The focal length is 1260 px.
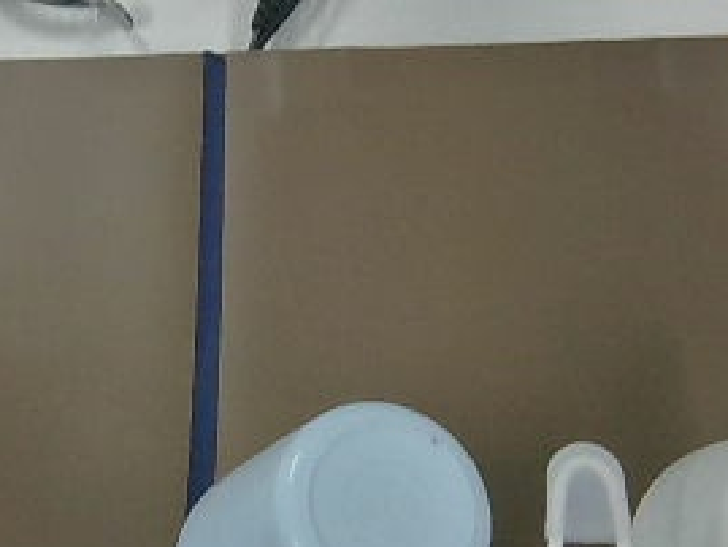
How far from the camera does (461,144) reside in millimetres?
532

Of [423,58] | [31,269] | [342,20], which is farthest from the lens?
[342,20]

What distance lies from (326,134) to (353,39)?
13.0 cm

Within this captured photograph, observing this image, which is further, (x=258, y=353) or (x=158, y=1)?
(x=158, y=1)

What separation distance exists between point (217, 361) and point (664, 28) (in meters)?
0.305

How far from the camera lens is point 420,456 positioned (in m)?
0.316

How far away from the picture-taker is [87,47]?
65.4cm

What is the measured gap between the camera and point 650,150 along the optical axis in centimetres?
52.7

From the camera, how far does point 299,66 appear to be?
1.816 feet

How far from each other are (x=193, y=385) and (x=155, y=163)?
0.104 m

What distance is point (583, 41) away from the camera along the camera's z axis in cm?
55.1

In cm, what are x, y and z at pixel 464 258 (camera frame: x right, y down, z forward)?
(4.0, -0.6, 50.9)

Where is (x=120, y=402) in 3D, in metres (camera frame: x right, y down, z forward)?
(-0.095, 0.050, 0.488)

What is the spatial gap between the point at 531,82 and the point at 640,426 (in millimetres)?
158

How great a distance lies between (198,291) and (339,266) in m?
0.058

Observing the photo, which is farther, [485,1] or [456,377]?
[485,1]

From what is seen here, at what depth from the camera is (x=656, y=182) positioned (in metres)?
0.520

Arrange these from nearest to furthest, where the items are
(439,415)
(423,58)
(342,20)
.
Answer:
(439,415), (423,58), (342,20)

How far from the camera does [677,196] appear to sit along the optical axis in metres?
0.517

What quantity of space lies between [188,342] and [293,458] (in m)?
0.196

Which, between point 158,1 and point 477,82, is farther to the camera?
point 158,1

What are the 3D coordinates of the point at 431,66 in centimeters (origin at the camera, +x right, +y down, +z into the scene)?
(2.9, -9.1, 55.0)

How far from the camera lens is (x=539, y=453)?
18.60 inches
